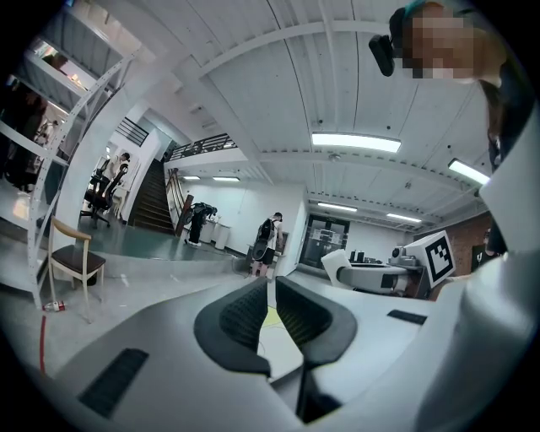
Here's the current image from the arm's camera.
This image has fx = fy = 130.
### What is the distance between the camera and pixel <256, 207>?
about 389.7 cm

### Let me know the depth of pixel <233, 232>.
about 392.4 cm

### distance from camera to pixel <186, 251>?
about 221.9 cm

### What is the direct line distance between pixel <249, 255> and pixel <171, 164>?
about 526.4 cm

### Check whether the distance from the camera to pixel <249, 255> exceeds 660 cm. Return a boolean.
false

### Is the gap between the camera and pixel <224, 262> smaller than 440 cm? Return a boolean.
true

